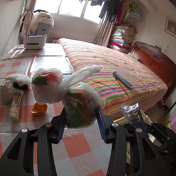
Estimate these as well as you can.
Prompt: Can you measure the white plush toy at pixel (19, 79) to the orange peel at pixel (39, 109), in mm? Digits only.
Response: 117

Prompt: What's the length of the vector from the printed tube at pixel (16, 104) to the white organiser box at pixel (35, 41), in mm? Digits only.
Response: 570

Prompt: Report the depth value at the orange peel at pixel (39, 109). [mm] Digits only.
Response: 182

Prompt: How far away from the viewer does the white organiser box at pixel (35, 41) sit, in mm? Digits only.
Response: 484

